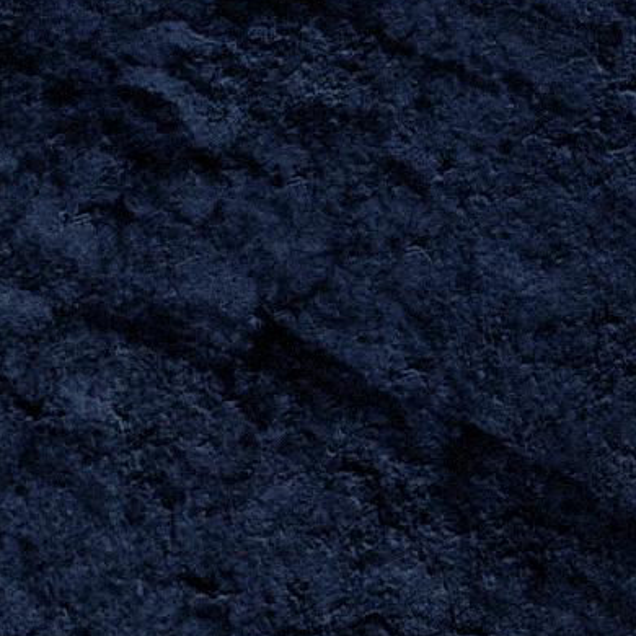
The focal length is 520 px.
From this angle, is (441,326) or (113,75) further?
(113,75)

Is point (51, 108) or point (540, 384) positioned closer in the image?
point (540, 384)

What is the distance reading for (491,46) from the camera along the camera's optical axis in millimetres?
1160

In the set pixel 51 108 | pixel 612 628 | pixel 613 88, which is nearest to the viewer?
pixel 613 88

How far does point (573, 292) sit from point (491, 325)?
0.68 ft

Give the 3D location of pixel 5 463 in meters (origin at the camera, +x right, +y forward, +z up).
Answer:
(-0.72, 1.40, -0.33)

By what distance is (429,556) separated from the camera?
1263 millimetres

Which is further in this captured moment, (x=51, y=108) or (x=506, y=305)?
(x=51, y=108)

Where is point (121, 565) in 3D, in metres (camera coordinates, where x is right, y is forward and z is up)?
(-0.44, 1.37, -0.55)

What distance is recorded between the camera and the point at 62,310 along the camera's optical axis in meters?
1.35

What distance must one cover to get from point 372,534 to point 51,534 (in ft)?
2.46

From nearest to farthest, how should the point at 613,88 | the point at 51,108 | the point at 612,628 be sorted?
the point at 613,88
the point at 612,628
the point at 51,108

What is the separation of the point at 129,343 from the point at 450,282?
30.8 inches

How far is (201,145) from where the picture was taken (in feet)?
4.20

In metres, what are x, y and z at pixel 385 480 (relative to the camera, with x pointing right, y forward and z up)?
(0.16, 1.27, -0.37)

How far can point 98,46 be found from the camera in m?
1.30

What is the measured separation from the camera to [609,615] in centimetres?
121

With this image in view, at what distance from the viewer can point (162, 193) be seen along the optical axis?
130cm

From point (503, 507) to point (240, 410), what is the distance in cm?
65

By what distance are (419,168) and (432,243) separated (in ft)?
0.61

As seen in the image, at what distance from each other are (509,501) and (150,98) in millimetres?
1292

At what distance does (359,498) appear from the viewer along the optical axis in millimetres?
1278

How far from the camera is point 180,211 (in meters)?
1.30
